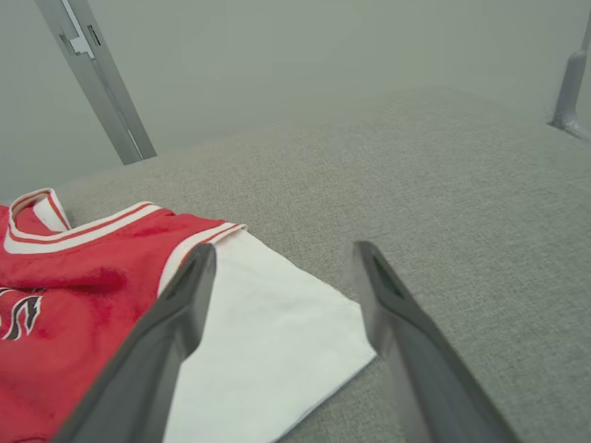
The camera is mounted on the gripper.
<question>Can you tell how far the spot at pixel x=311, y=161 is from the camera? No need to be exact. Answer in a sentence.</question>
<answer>The estimated depth of the spot at pixel x=311, y=161 from the camera is 326 millimetres.</answer>
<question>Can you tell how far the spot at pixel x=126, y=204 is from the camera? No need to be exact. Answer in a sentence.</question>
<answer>The estimated depth of the spot at pixel x=126, y=204 from the camera is 319 millimetres.</answer>
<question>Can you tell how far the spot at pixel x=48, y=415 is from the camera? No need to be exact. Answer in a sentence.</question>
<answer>The estimated depth of the spot at pixel x=48, y=415 from the camera is 159 millimetres.</answer>
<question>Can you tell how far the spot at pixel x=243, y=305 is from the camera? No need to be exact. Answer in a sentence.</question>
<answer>The estimated depth of the spot at pixel x=243, y=305 from the camera is 193 millimetres.</answer>
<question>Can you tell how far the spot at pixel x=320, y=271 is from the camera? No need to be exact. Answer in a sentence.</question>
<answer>The estimated depth of the spot at pixel x=320, y=271 from the camera is 216 millimetres.</answer>
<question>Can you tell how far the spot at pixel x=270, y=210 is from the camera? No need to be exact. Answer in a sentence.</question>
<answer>The estimated depth of the spot at pixel x=270, y=210 from the camera is 272 millimetres.</answer>
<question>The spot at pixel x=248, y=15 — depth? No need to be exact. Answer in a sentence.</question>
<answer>The depth of the spot at pixel x=248, y=15 is 618 millimetres.</answer>
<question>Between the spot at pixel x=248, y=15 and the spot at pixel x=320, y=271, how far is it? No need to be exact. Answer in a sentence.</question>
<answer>The 3D distance between the spot at pixel x=320, y=271 and the spot at pixel x=248, y=15 comes to 575 millimetres.</answer>
